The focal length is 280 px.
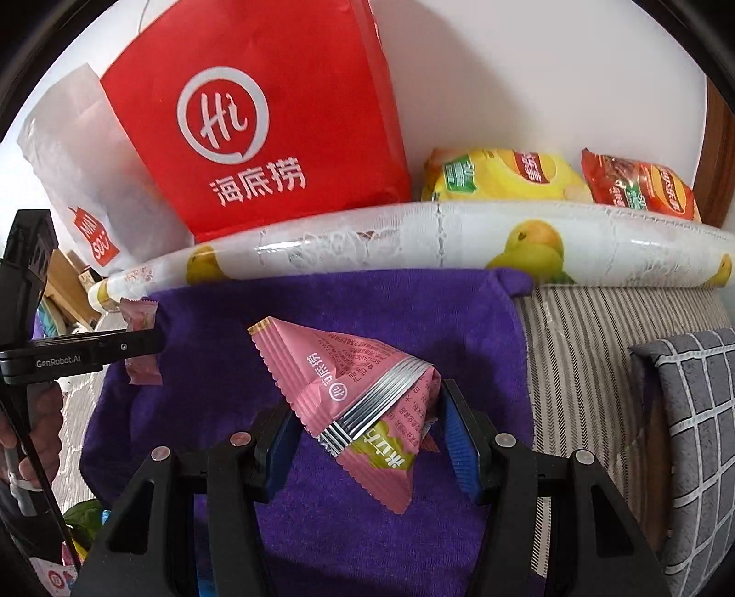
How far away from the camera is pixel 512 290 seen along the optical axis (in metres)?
0.148

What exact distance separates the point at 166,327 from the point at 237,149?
0.189 meters

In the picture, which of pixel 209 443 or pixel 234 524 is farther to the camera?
pixel 209 443

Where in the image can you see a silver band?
[381,399]

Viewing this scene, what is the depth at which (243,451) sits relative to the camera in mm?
66

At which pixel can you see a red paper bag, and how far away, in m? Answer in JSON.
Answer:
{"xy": [257, 120], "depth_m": 0.151}

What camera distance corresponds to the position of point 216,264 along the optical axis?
199mm

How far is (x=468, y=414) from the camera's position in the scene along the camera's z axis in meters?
0.084

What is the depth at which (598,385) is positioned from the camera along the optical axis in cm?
13.9

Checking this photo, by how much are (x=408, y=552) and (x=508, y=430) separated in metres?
0.078

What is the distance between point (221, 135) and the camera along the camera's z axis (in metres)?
0.161

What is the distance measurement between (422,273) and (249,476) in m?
0.147

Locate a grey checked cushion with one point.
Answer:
(689,413)

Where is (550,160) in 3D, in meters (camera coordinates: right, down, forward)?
(0.173, -0.148, 0.206)

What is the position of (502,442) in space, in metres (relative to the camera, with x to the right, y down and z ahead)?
(0.038, 0.038, 0.071)

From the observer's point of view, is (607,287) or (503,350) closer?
(503,350)

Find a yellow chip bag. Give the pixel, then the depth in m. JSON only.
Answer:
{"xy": [501, 177], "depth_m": 0.203}

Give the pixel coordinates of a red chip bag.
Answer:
(639, 184)

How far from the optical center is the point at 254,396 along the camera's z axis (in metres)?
0.181

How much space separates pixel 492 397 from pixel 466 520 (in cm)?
6.4

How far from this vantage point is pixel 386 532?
0.112 metres

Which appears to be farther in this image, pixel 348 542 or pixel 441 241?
pixel 441 241
